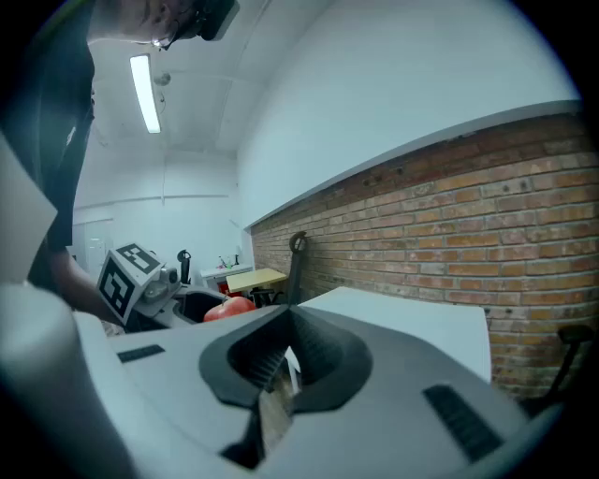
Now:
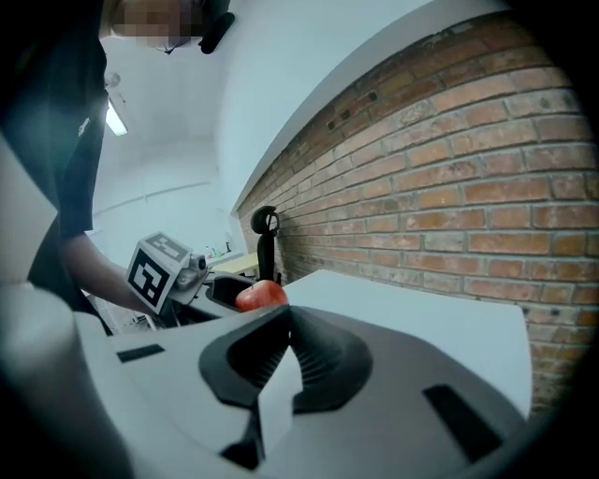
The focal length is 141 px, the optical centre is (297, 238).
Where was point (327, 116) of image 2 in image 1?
[364, 175]
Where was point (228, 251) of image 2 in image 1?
[236, 263]
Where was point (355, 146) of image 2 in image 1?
[381, 202]
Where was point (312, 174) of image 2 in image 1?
[344, 213]
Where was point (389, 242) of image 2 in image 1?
[398, 268]
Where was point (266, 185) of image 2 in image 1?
[294, 212]
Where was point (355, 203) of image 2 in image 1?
[376, 240]
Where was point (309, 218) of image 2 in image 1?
[336, 245]
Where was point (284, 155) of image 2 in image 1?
[319, 193]
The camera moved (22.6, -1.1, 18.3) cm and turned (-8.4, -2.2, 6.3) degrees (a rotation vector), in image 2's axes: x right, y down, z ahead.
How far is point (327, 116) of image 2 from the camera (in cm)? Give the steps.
In image 1: (364, 175)
Lens distortion: too large to triangulate
Depth by eye ≈ 43.8 cm
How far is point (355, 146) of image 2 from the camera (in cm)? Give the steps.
In image 1: (381, 202)
Lens distortion: too large to triangulate
Depth by eye ≈ 40.1 cm
